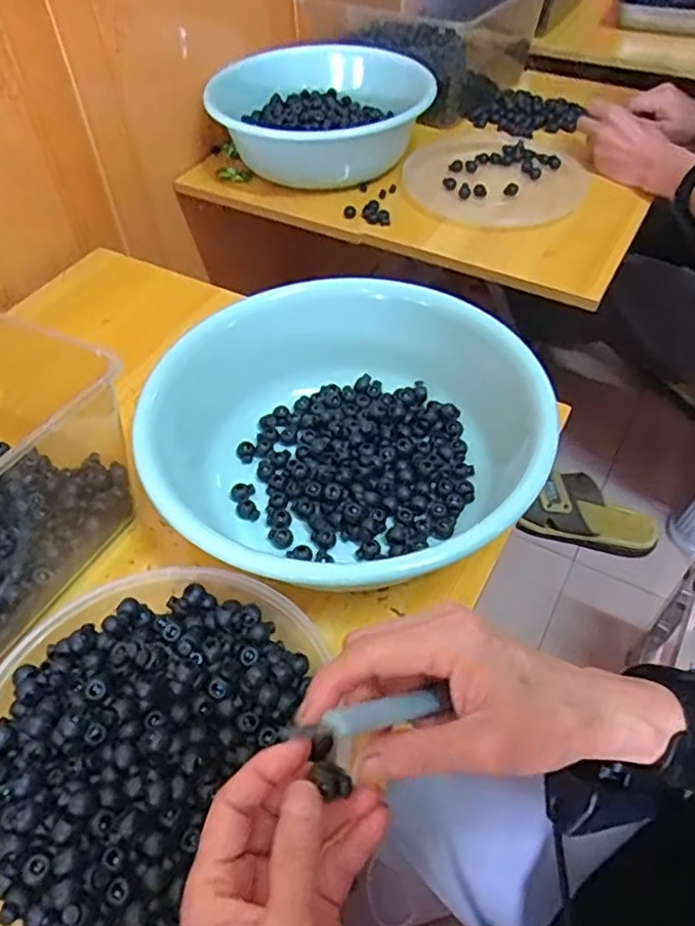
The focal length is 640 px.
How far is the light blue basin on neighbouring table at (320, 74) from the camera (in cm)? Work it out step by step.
Endpoints: (202, 99), (435, 99)
Physical size ≈ 32.2 cm
Apparent size = 435 − 202 = 233 px
Distance from the camera = focal length × physical size / apparent size = 640 × 32.2 / 233 = 88.4 cm
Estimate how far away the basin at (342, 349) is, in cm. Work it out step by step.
Endpoints: (131, 432), (559, 432)
Physical size ≈ 34.4 cm
Apparent size = 559 − 131 = 428 px
Distance from the camera = focal length × physical size / apparent size = 640 × 34.4 / 428 = 51.4 cm
